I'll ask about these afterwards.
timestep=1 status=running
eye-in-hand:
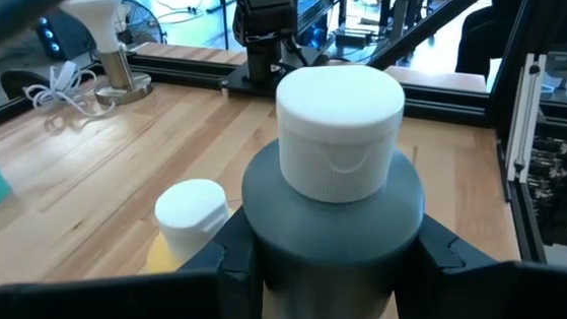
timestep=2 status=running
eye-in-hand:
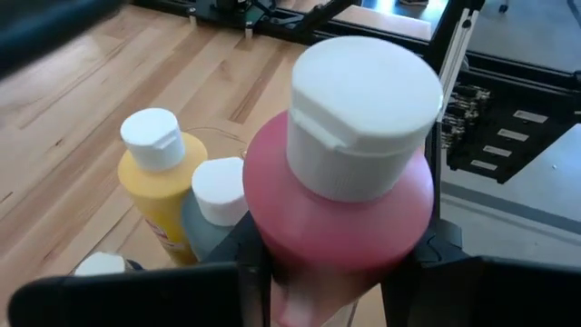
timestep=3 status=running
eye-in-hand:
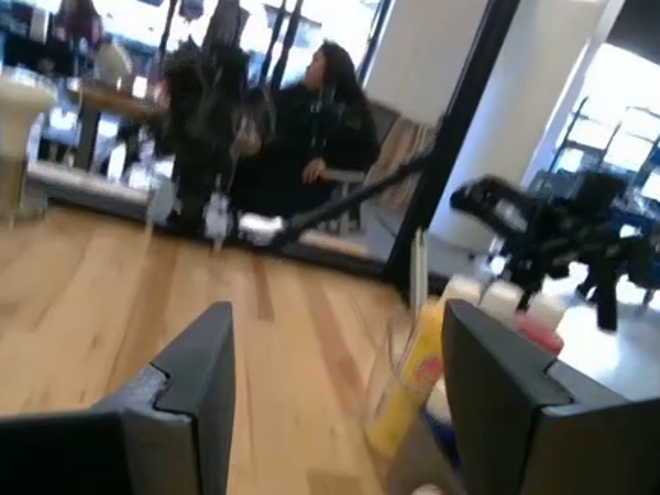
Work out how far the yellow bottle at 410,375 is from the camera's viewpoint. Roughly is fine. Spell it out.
four hundred thirteen millimetres
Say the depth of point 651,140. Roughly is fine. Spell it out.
four thousand six hundred twenty-three millimetres
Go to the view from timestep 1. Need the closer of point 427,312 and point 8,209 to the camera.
point 427,312
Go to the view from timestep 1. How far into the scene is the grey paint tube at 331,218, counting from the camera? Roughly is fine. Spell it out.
seventy-three millimetres
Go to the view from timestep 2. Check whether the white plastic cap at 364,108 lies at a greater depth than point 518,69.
no
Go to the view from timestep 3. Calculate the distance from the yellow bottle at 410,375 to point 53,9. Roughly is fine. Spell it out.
four thousand two hundred eighteen millimetres
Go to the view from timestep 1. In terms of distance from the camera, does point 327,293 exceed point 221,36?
no
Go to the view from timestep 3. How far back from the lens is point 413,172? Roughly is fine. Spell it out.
seven hundred ninety-eight millimetres
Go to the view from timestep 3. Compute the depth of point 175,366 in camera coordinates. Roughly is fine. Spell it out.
seventy-nine millimetres
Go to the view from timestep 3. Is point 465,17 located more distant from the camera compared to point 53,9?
yes
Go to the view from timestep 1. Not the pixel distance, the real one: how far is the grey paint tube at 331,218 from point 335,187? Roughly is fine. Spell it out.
eight millimetres
